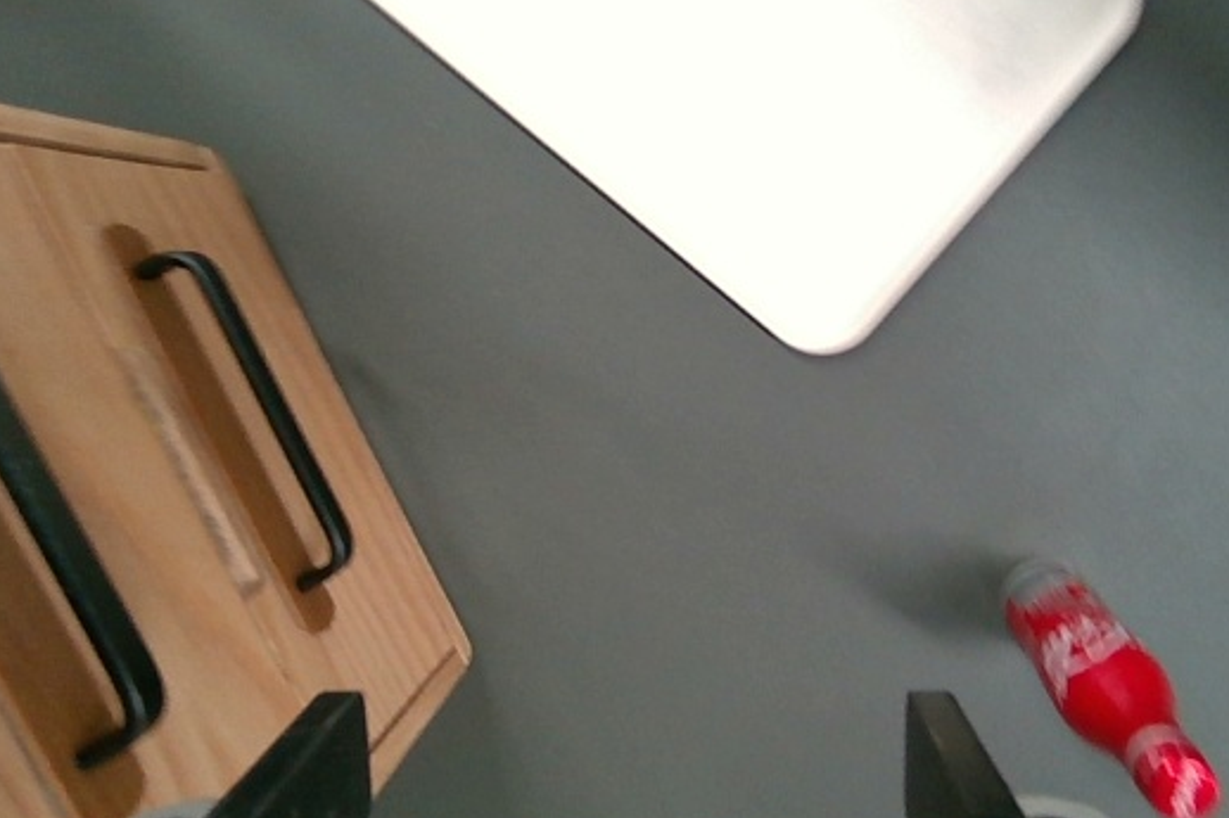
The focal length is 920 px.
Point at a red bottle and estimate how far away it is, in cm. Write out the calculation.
Position in the image: (1109, 688)
Opposite edges: (1072, 728), (1151, 655)
Size in pixels = √((1151 − 1072)² + (728 − 655)²) = 108 px
Real size ≈ 5.1 cm
Distance = focal length × real size / size in pixels = 920 × 5.1 / 108 = 43.4 cm
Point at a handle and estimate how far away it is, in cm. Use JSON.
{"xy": [48, 518], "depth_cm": 27.5}
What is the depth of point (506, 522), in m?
0.560
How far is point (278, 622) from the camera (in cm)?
40.9
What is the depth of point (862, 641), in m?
0.553
